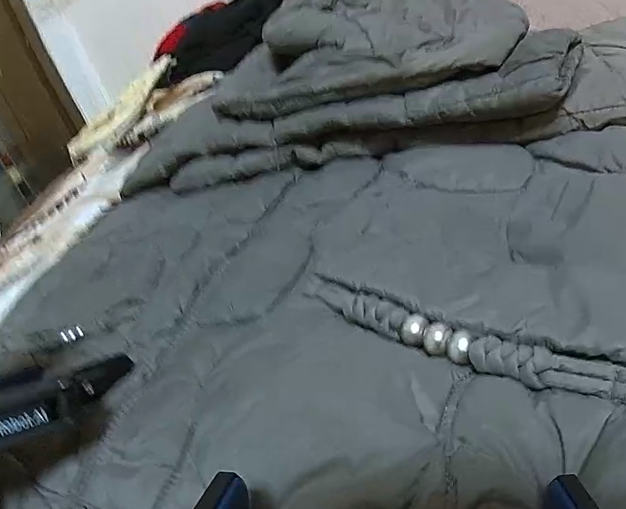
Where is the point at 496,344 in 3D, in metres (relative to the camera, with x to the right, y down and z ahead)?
(0.060, 0.029, 0.146)

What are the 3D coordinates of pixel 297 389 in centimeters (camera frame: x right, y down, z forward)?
(-0.6, 4.7, 16.3)

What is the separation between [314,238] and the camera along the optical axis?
251 millimetres

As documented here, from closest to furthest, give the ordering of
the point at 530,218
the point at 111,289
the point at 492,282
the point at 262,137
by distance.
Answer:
1. the point at 492,282
2. the point at 530,218
3. the point at 111,289
4. the point at 262,137

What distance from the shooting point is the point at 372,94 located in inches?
12.56

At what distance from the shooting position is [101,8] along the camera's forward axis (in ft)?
3.896

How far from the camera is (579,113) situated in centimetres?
25.4

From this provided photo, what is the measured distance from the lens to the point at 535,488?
10.3 cm

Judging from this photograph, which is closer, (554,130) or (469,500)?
(469,500)

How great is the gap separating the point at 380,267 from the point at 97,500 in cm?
15.3

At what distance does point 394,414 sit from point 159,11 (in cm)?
129.7

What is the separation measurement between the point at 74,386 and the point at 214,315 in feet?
0.247

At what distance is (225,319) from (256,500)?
0.099m

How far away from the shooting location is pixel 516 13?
0.338 m

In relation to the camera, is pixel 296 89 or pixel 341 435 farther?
pixel 296 89

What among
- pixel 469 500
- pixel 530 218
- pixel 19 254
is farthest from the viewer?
pixel 19 254

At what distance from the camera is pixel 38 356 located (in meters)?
0.293

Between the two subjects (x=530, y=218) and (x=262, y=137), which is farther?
(x=262, y=137)

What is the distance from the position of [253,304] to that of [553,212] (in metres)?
0.142

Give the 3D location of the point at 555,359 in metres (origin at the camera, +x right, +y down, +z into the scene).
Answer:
(0.075, 0.031, 0.132)

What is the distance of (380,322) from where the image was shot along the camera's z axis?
17.5 cm

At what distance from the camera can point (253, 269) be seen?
0.805 feet

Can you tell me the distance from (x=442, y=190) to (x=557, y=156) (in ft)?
0.223
